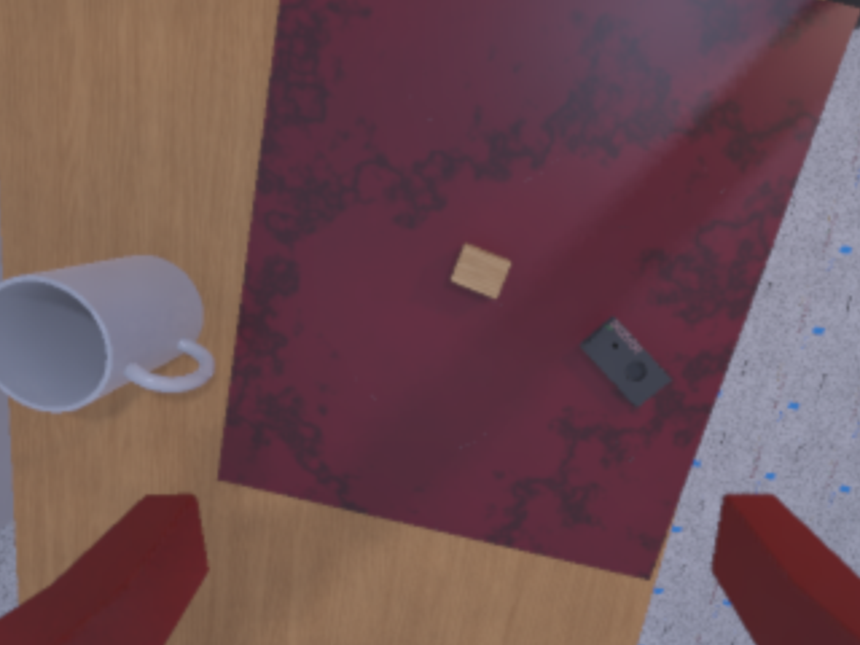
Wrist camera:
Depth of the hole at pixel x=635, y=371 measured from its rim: 0.8 centimeters
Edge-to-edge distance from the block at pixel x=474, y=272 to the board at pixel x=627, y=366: 7.4 centimeters
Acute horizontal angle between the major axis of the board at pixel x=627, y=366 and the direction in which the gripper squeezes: 46 deg
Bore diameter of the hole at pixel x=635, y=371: 1.7 centimeters
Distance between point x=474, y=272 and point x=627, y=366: 13.8 centimeters
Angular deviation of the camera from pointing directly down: 14 deg
